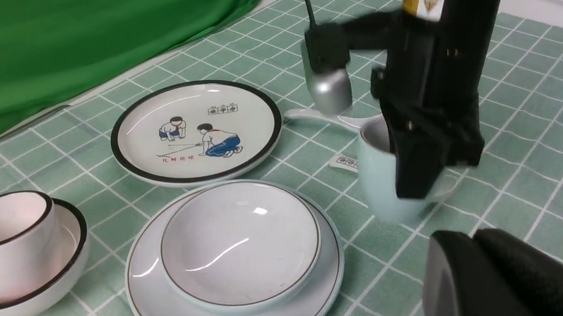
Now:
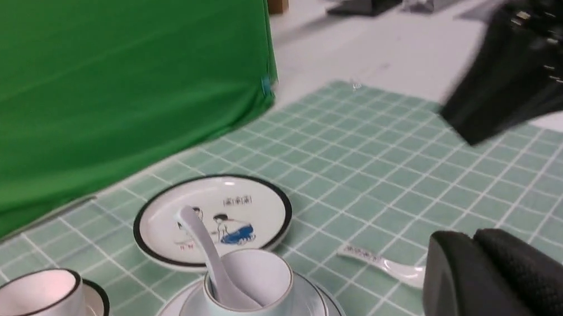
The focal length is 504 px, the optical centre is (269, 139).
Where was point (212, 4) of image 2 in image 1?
out of view
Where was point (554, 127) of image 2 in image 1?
out of view
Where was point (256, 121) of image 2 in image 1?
[242, 19]
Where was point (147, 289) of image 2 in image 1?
[129, 205]
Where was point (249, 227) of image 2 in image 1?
[235, 138]
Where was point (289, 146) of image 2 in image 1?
[278, 48]
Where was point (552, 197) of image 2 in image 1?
[558, 101]
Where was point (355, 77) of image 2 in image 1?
out of view
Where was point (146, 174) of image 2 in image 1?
[124, 80]
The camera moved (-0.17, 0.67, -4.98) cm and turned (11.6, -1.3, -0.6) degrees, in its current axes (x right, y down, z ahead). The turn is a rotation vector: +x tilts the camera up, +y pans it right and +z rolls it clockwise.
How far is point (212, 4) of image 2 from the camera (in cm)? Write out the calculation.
Match in image 1: out of view, so can't triangulate
Estimated depth ≈ 80.0 cm
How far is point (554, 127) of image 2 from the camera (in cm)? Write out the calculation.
Match in image 1: out of view, so can't triangulate
Estimated depth ≈ 81.0 cm
